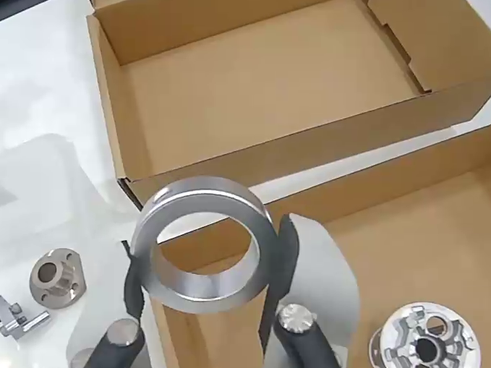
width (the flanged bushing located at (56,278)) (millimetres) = 44
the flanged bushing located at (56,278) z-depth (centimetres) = 30
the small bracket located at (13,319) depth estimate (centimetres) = 29
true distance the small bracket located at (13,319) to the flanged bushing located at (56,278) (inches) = 2
